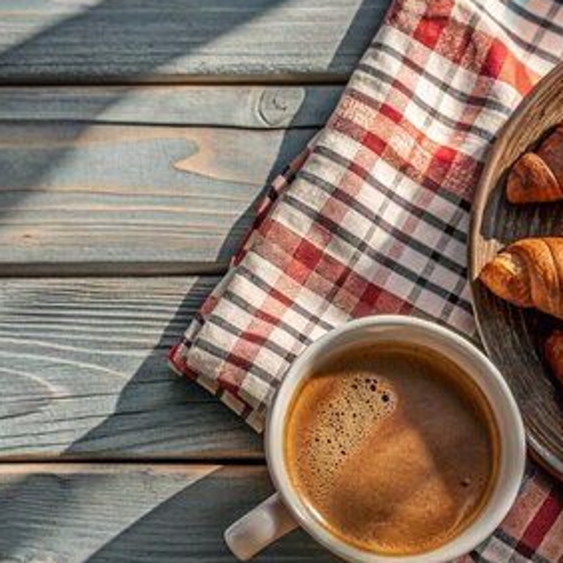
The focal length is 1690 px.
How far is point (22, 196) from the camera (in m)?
0.678
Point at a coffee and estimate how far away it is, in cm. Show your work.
Pixel: (392, 448)
Endpoints: (306, 380), (476, 516)
Size in pixels = sqrt((476 - 306)**2 + (516 - 380)**2) = 218 px
Real size ~ 7.8 cm
Distance = focal length * real size / size in pixels = 1690 * 7.8 / 218 = 60.5 cm
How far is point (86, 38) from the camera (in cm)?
69.0
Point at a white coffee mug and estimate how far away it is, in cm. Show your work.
Pixel: (304, 516)
Endpoints: (224, 536), (504, 380)
Size in pixels = sqrt((504 - 224)**2 + (536 - 380)**2) = 321 px
Real size ~ 11.2 cm
Distance = focal length * real size / size in pixels = 1690 * 11.2 / 321 = 59.0 cm
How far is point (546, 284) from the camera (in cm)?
61.3
